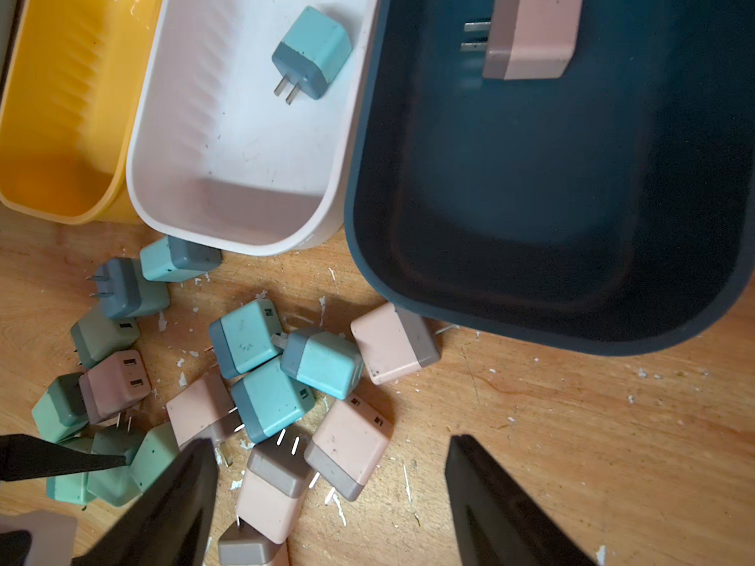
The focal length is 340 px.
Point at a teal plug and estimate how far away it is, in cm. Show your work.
Pixel: (312, 52)
Opposite edges: (281, 40), (335, 78)
Span in the image = √((335 − 281)² + (78 − 40)²) = 66 px
Real span ≈ 4.6 cm
Distance = focal length × real span ÷ span in the image = 340 × 4.6 ÷ 66 = 23.7 cm
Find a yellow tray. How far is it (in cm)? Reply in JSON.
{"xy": [90, 12], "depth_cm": 34.3}
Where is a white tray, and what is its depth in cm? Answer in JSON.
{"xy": [238, 161], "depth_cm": 28.7}
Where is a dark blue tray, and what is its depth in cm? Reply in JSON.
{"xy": [554, 211], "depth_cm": 20.5}
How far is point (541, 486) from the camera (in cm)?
19.7
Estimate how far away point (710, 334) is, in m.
0.179
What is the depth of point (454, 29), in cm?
23.5
